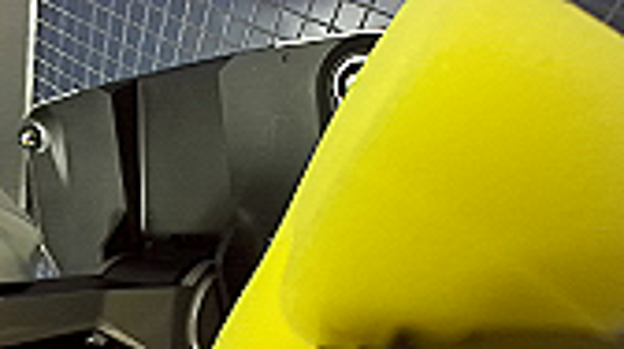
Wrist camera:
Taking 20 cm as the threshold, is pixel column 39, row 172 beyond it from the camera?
yes
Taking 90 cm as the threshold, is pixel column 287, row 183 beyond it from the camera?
no
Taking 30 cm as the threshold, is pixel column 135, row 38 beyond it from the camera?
yes
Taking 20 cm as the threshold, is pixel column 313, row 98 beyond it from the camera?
yes
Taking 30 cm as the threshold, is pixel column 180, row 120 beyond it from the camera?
yes
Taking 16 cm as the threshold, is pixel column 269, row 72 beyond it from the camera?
yes
